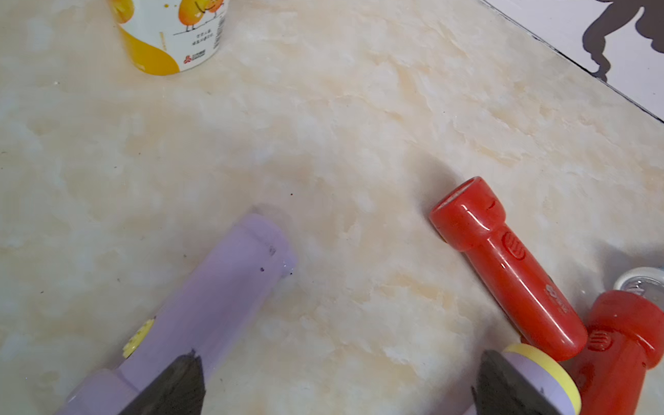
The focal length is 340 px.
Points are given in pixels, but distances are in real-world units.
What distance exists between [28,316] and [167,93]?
13.6 cm

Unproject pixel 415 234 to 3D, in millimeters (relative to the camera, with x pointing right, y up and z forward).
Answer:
(61, -17, 251)

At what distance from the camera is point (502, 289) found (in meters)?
0.23

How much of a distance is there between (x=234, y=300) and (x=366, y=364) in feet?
0.30

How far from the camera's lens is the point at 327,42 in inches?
11.49

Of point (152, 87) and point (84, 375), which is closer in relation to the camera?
point (84, 375)

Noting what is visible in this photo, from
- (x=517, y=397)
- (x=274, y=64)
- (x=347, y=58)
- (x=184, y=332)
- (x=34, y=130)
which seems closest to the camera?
(x=517, y=397)

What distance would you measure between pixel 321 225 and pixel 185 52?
5.33 inches

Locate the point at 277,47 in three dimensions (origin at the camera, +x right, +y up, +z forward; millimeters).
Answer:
(-44, 122, 270)

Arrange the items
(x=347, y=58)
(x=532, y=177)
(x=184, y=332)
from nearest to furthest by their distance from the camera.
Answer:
1. (x=184, y=332)
2. (x=347, y=58)
3. (x=532, y=177)

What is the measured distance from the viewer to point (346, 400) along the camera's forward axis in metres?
0.20

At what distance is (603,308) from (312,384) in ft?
0.71

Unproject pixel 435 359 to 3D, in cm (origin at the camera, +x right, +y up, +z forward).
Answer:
(6.5, -8.9, 22.3)

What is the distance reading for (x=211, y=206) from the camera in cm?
20.7

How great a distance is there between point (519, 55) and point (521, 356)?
0.33 metres

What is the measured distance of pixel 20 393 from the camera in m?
0.15

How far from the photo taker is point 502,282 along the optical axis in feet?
0.76

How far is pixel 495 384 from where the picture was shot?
8.8cm

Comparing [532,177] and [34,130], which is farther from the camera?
[532,177]

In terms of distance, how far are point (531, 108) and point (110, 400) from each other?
40.6cm

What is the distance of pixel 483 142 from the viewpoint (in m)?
0.31

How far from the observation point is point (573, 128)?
1.221 feet

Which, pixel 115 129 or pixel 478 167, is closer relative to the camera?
pixel 115 129
